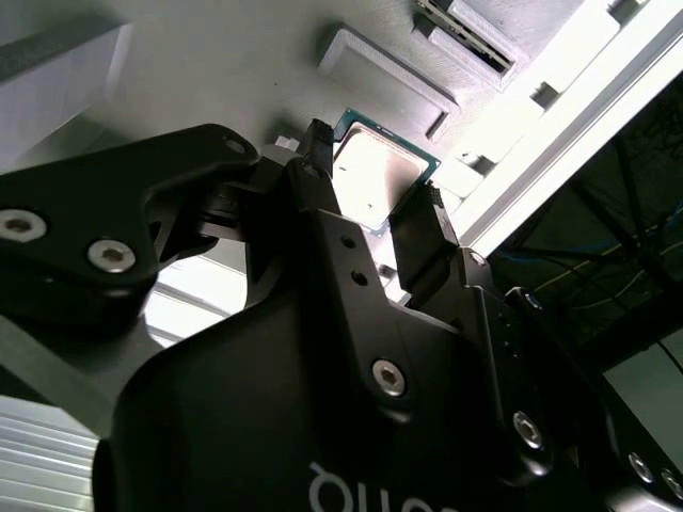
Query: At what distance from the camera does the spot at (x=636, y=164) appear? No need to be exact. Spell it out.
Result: forty-four inches
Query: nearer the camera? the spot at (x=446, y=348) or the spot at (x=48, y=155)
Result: the spot at (x=446, y=348)
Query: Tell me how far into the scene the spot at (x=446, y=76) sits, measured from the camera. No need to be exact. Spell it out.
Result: seven inches
